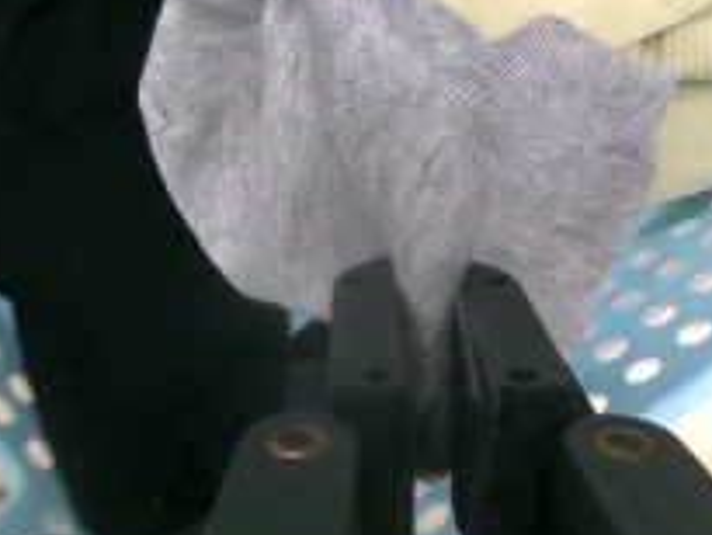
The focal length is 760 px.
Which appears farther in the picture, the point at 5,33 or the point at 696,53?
the point at 696,53

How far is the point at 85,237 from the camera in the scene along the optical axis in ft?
0.678

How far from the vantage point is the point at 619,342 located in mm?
191

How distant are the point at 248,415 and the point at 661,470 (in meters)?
0.168

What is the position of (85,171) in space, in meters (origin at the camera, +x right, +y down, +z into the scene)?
(-0.073, -0.026, 0.203)

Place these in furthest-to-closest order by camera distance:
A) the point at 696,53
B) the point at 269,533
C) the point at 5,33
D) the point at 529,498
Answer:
the point at 696,53, the point at 5,33, the point at 529,498, the point at 269,533

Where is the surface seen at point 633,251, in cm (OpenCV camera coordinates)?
(8.4, -0.5, 22.8)

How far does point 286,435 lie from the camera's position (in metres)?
0.073

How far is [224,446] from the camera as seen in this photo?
21.8cm

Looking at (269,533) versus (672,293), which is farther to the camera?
(672,293)

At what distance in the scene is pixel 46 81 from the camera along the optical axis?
0.644 ft

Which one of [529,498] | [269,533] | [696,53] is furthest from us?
[696,53]

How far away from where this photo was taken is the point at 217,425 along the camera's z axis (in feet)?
0.725

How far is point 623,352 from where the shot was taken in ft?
0.613

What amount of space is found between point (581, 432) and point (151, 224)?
0.530 ft

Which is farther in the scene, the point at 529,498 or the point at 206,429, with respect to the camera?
the point at 206,429

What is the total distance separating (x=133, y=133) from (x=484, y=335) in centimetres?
14.6

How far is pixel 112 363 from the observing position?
8.38 inches

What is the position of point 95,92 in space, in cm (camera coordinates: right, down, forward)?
(-6.9, -4.7, 20.0)

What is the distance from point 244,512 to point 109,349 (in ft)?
0.532

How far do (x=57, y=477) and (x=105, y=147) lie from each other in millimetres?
88

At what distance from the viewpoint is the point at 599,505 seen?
0.207 ft
